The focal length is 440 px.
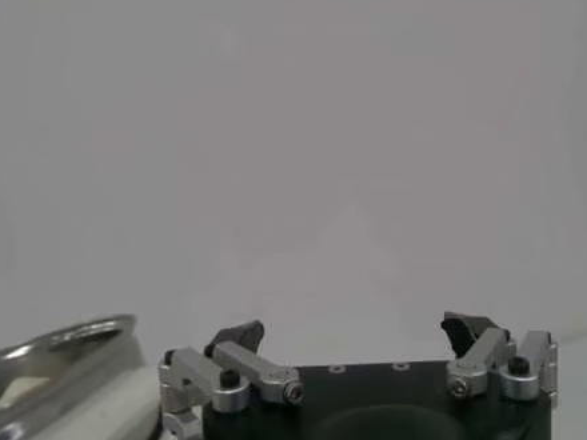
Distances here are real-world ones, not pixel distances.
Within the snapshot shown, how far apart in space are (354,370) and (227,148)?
447 millimetres

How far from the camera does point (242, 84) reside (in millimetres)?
550

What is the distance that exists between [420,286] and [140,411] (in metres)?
0.375

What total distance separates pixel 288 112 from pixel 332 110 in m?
0.054

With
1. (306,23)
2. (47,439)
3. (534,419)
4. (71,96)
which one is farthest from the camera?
(71,96)

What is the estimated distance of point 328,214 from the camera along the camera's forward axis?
55.1 centimetres

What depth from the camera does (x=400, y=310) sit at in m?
0.550

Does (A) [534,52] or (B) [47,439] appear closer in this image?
(B) [47,439]

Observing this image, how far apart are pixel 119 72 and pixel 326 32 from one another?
0.928ft

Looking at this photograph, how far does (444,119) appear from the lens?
0.496 meters

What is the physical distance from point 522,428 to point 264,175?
18.27 inches

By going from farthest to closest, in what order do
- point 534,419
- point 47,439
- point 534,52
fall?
1. point 534,52
2. point 47,439
3. point 534,419

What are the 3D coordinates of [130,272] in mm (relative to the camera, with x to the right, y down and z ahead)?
(-227, 74, 634)

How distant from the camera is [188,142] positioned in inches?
22.97

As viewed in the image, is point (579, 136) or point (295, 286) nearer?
point (579, 136)

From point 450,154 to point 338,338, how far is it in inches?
10.78

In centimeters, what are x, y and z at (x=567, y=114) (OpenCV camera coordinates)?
(30.6, -11.8, 46.5)

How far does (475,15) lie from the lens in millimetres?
469

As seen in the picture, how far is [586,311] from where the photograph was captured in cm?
50.1

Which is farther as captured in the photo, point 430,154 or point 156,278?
point 156,278

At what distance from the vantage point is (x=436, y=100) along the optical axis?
49.5 cm

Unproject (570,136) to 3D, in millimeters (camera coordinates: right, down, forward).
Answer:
(311, -94, 468)

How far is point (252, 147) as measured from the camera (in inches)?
22.06
